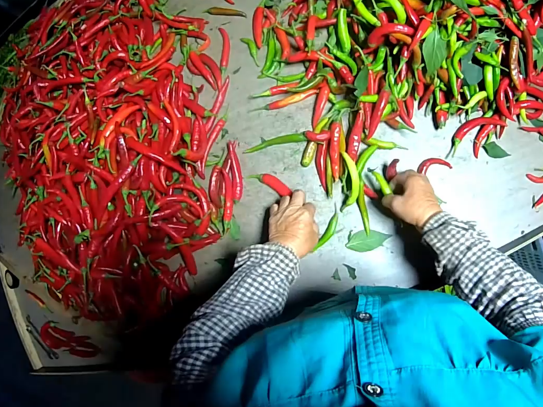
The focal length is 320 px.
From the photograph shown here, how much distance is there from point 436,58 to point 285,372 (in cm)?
52.4

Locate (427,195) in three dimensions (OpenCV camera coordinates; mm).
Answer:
(240, -11, 456)

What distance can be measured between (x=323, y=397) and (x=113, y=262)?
0.526 meters

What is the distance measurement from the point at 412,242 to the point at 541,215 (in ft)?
1.000

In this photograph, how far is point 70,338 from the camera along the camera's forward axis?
69.9 centimetres

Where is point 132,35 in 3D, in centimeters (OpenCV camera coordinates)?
(-34.4, -38.6, 63.9)

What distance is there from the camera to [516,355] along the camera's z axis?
18.4 centimetres

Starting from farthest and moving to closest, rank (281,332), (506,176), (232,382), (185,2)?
(185,2) > (506,176) > (281,332) > (232,382)

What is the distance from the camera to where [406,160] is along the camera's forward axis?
0.566 m

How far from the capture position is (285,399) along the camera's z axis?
0.215 meters

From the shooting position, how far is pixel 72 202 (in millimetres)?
567

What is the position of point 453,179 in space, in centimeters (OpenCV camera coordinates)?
(34.5, -4.4, 54.3)

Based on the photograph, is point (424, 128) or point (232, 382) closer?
point (232, 382)

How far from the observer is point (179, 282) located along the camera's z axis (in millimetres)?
637

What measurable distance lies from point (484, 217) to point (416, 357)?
1.449 ft

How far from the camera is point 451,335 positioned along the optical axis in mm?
224

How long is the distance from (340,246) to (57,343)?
0.843m

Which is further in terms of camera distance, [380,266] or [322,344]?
[380,266]

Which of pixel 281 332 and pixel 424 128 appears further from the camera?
pixel 424 128

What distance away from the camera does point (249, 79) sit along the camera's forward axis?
0.632 metres

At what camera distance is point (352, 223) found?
58.9 cm

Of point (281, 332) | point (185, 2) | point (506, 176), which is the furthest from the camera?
point (185, 2)

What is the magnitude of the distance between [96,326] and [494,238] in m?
0.928
